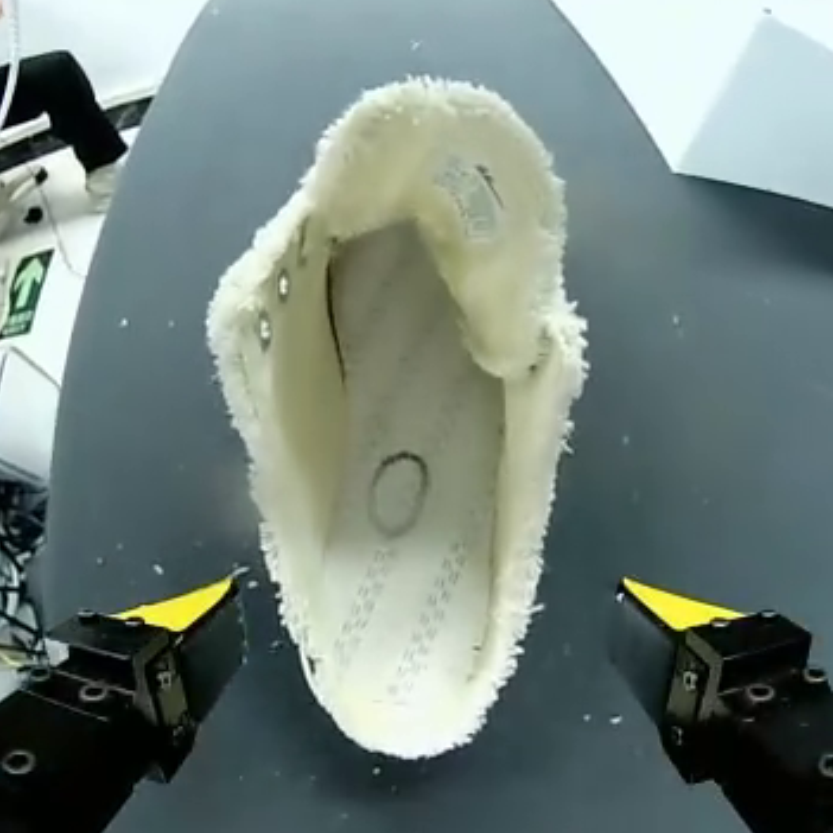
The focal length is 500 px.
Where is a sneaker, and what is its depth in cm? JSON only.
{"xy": [409, 399], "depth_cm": 20.3}
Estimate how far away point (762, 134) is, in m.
0.24
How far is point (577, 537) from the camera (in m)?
0.20
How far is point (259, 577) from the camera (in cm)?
18.2
